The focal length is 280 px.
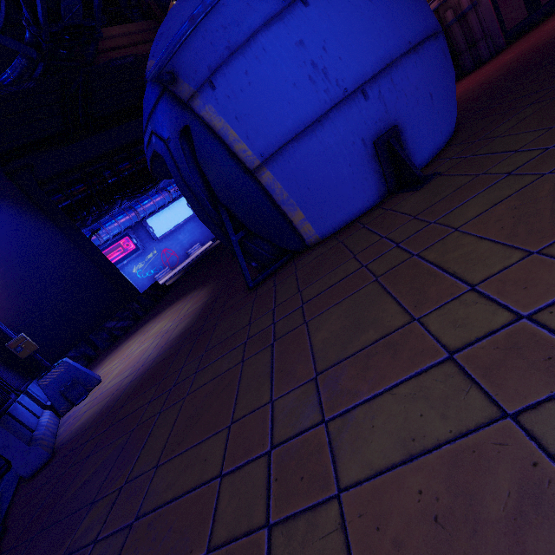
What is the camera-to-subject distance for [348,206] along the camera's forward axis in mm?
4863

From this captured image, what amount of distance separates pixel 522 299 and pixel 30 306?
1782 centimetres

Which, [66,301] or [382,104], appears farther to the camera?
[66,301]

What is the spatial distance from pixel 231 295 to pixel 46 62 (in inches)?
545

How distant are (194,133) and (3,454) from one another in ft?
19.8

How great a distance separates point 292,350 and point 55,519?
312 cm

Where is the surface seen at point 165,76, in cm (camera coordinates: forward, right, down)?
(448, -181, -324)

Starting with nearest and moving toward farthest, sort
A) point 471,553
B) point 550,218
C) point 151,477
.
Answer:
point 471,553, point 550,218, point 151,477

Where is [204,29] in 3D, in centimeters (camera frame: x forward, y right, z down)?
(430, -114, -385)

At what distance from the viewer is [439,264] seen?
243cm

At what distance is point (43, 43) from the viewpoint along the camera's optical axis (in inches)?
427

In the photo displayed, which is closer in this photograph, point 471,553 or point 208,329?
point 471,553

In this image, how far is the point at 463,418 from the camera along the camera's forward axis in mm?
1339

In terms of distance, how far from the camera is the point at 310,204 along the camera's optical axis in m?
4.75

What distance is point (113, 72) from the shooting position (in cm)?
1371

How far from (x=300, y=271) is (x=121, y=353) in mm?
7328

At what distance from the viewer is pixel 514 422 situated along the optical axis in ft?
3.95

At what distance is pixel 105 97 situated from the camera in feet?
49.2

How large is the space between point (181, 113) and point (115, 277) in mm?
13924

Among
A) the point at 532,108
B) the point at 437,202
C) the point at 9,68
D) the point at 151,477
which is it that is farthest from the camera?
the point at 9,68

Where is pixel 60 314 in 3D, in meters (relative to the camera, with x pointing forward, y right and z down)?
(13.98, -10.94, 1.86)

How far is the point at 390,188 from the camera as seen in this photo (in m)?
4.86

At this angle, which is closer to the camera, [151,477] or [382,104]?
[151,477]
